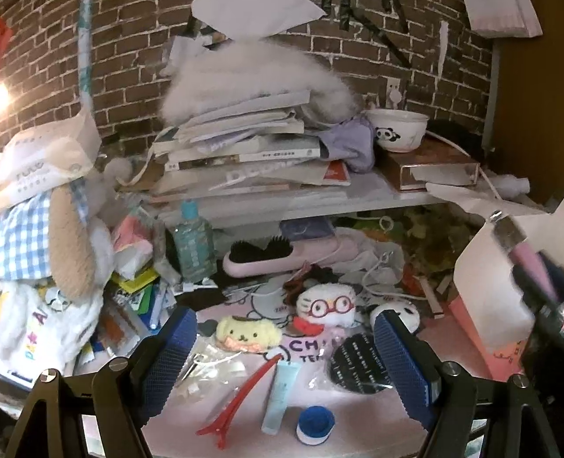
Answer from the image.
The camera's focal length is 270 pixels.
distance camera pixel <173, 234>
12.8 inches

Tell me the distance between the camera and pixel <264, 132>.
16.3 inches

Depth reading at pixel <354, 321>?
11.7 inches

